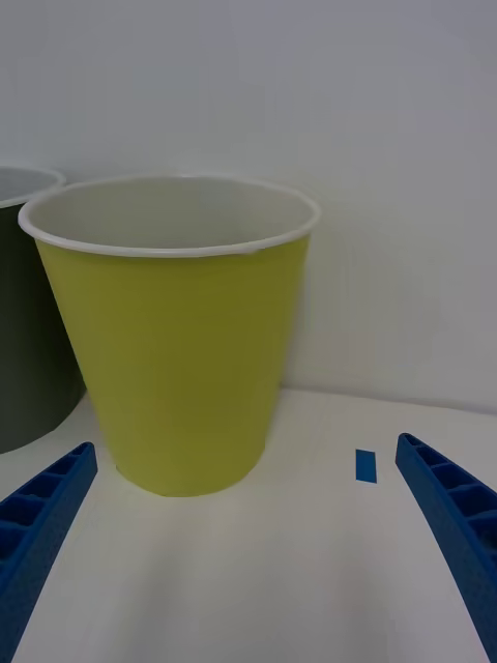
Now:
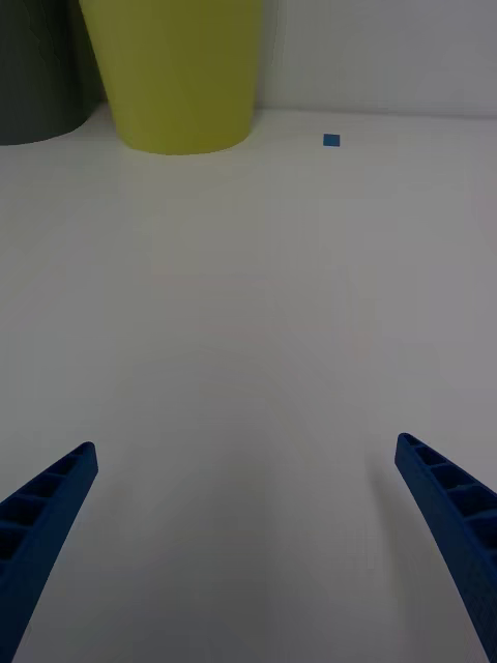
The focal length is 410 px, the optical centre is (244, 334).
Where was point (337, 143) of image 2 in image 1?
[372, 474]
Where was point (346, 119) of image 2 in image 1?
[381, 414]
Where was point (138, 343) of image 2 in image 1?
out of view
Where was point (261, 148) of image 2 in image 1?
[280, 483]
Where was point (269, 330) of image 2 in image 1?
out of view
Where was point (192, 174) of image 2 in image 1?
[189, 551]
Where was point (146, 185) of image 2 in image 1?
[127, 580]
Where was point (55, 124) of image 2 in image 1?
[39, 426]
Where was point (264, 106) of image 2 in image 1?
[286, 382]
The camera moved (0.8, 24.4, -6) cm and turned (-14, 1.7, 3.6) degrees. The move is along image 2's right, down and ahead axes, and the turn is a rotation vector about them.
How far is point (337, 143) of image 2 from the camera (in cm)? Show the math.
In image 1: (372, 474)
Lens distortion: small
Corrected for the turn = (372, 474) rotated by (14, -1.7, -3.6) degrees = (358, 361)
Parallax in y = 361 - 143 = 218 px
Pixels from centre = 361 - 334 = 27 px
Depth = (focal length * move down - pixels from centre * move ahead) / parallax = (410 * 24.4 - 27 * (-6)) / 218 = (10004 - (-162)) / 218 = 10166 / 218 = 46.6 cm
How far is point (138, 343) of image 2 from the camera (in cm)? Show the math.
In image 1: out of view, so can't triangulate
Depth by eye ≈ 23.3 cm
